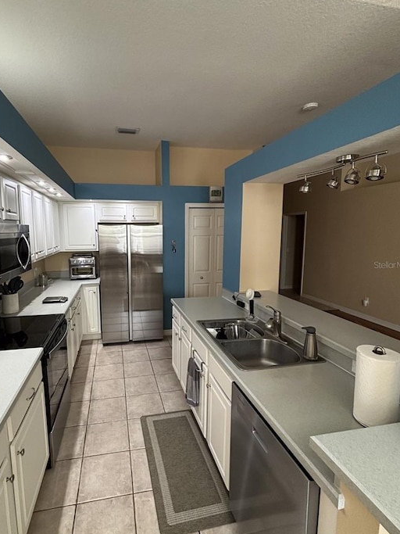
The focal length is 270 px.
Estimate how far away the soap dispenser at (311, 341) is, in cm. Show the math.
Opposite edges: (310, 326), (310, 361)
Physical size ~ 21.0 cm
Size in pixels = 361 - 326 = 35 px
Distance = focal length * physical size / size in pixels = 270 * 21.0 / 35 = 162.0 cm
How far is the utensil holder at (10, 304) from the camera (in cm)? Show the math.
Opposite edges: (10, 293), (10, 314)
Physical size ~ 19.3 cm
Size in pixels = 314 - 293 = 21 px
Distance = focal length * physical size / size in pixels = 270 * 19.3 / 21 = 248.1 cm
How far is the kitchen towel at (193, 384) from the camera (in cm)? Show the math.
Opposite edges: (193, 357), (192, 406)
Physical size ~ 39.0 cm
Size in pixels = sqrt((193 - 192)**2 + (406 - 357)**2) = 49 px
Distance = focal length * physical size / size in pixels = 270 * 39.0 / 49 = 214.9 cm
